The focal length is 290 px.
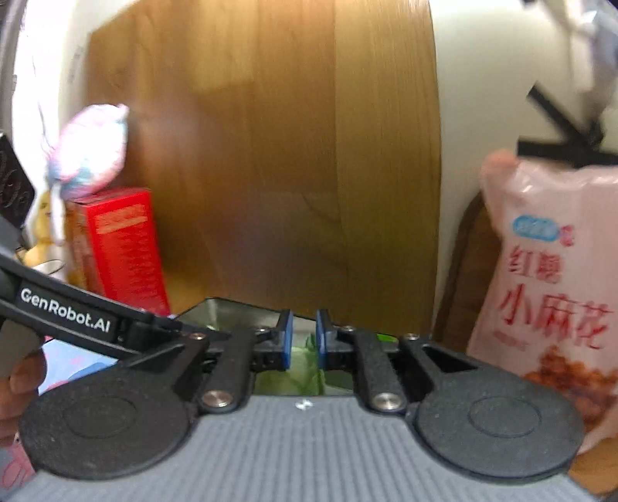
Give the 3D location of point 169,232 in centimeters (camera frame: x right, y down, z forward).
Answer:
(-19.5, -2.4, 39.1)

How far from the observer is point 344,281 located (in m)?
0.28

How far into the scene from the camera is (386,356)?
0.250 ft

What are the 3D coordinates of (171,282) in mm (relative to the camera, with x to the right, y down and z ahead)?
(-200, 51, 405)

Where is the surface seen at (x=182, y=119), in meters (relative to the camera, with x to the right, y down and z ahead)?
(-0.148, -0.161, 0.309)

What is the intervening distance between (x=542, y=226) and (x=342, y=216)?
0.549 ft

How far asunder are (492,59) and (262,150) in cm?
23.2

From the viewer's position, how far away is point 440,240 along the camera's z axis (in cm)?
22.8

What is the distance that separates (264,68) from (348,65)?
8.6 centimetres

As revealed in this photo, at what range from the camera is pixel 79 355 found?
270mm

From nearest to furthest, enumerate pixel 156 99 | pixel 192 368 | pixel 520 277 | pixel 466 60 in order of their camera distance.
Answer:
1. pixel 192 368
2. pixel 520 277
3. pixel 466 60
4. pixel 156 99

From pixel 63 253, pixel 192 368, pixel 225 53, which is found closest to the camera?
pixel 192 368

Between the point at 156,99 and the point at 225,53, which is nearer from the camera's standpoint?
the point at 225,53

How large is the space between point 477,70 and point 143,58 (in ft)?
1.44

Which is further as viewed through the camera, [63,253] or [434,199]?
[63,253]

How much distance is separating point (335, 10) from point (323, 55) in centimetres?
5.0

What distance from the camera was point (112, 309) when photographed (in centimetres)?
14.3

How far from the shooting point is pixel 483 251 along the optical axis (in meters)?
0.21

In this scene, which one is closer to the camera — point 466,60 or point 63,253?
point 466,60

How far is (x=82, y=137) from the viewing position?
0.29m

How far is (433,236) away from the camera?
0.23 metres

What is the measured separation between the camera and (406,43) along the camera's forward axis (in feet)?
0.56

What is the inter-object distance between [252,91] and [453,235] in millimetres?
231
